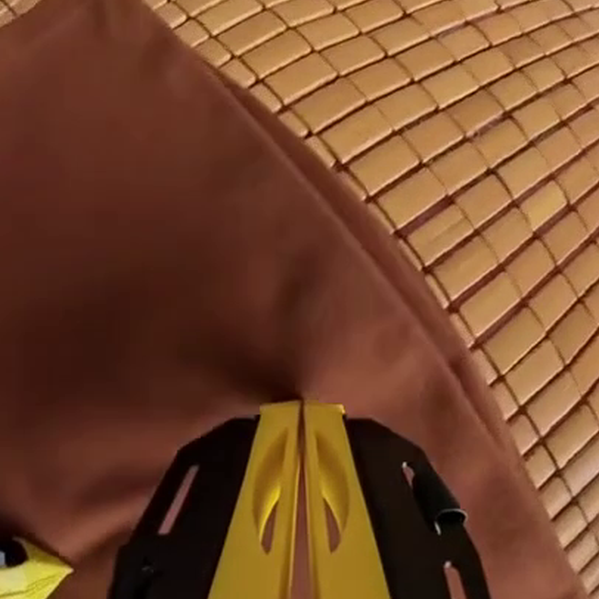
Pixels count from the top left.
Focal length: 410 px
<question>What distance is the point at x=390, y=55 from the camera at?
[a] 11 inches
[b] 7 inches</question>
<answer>[a] 11 inches</answer>
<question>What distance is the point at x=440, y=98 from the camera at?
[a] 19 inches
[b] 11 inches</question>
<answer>[b] 11 inches</answer>
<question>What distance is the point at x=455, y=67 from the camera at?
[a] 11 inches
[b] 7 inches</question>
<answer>[a] 11 inches</answer>
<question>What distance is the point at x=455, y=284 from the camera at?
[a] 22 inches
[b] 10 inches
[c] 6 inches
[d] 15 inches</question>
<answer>[b] 10 inches</answer>
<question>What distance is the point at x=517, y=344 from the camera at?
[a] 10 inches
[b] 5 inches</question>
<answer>[a] 10 inches</answer>
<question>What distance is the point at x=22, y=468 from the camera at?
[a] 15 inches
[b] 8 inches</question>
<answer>[b] 8 inches</answer>
